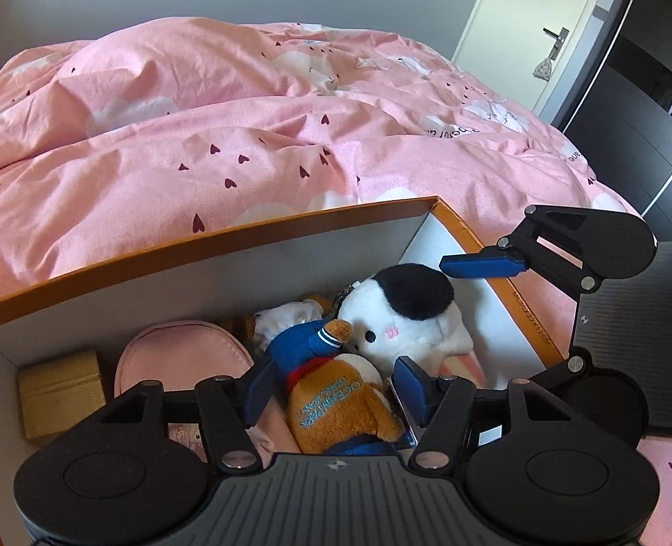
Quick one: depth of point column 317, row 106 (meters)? 0.383
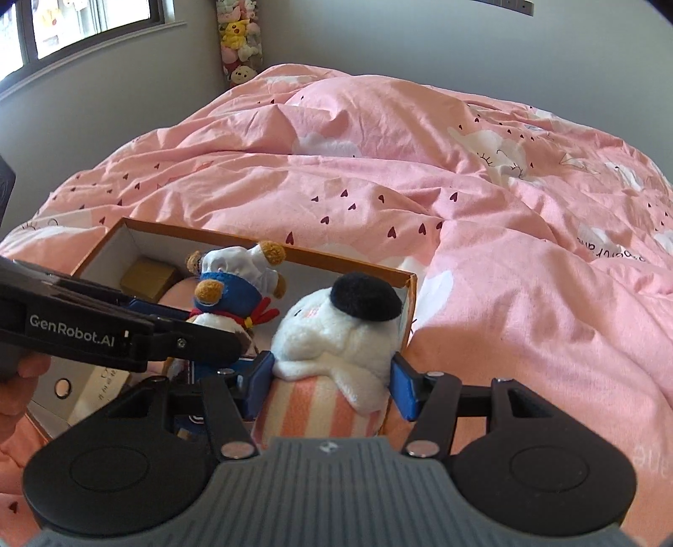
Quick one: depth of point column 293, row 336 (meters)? 0.133
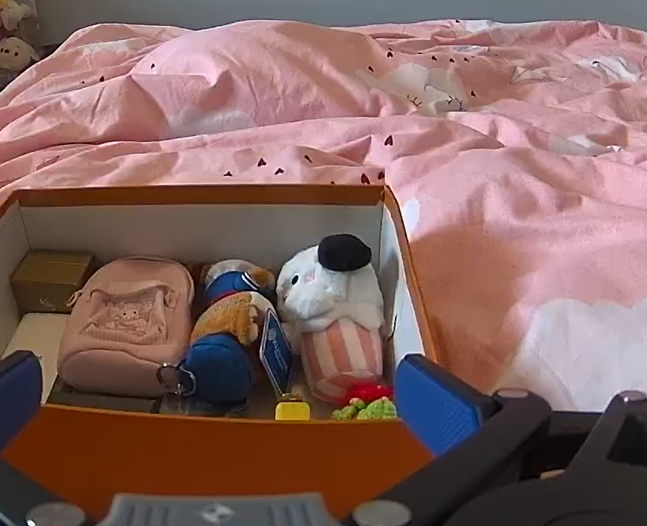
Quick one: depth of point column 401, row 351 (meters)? 0.341
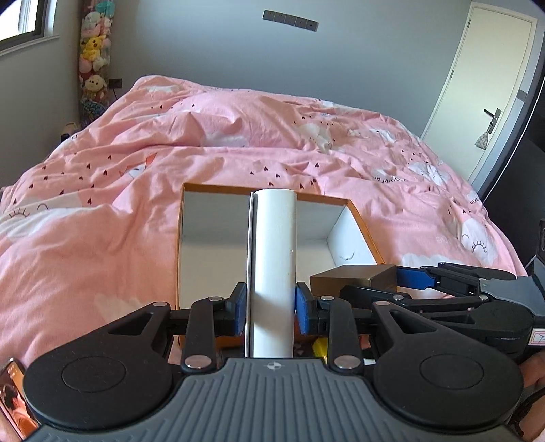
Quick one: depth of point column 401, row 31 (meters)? 1.514
